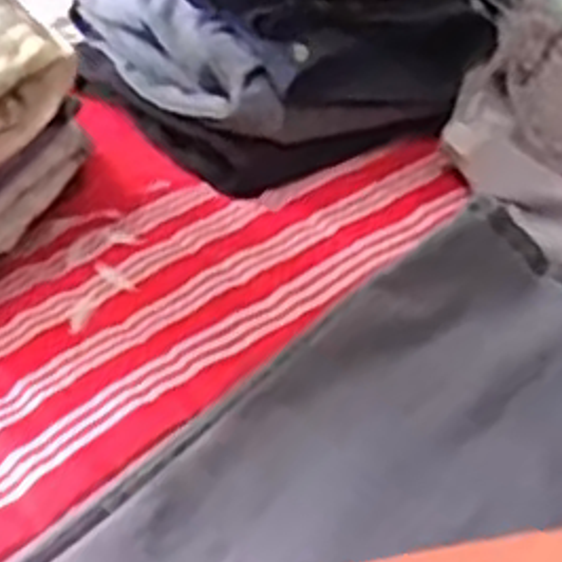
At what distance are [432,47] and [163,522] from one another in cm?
39.6

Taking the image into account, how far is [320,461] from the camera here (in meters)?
0.65

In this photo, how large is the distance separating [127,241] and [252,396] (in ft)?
0.56

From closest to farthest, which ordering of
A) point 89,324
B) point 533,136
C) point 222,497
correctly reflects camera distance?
point 222,497 → point 89,324 → point 533,136

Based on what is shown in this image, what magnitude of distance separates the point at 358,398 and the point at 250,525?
0.339ft

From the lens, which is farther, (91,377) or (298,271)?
(298,271)

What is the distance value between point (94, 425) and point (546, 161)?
37.2 centimetres

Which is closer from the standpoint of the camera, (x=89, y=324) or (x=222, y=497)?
(x=222, y=497)

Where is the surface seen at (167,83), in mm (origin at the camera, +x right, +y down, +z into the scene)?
(-79, -138, 860)

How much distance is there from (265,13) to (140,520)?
14.10 inches

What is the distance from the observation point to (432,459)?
671 millimetres

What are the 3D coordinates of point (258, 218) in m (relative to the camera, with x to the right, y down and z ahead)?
(-0.015, -0.040, 0.804)

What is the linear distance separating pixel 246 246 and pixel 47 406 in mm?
181

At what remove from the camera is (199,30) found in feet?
2.72

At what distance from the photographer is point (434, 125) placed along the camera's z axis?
86.1 centimetres

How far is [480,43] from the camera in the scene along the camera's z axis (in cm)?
84.8

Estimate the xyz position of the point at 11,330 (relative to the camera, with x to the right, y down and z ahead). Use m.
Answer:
(-0.157, 0.029, 0.714)

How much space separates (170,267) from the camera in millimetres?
764

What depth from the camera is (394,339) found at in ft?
2.37

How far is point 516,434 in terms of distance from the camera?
69.1 centimetres

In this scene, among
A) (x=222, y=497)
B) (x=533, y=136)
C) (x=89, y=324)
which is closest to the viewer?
(x=222, y=497)

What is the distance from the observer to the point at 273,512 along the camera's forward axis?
24.66 inches
